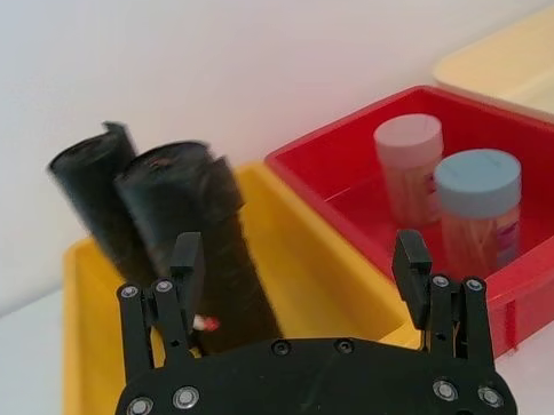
hey which is further back, point (99,175) or the yellow bin located at (82,305)
yellow bin located at (82,305)
Measure the straight-line distance from the yellow bin located at (82,305) to point (99,175). (in centimeters) Number only.
11.3
What depth would a depth sensor at the camera report for point (504,255)? (in centimeters) Number only.
28.0
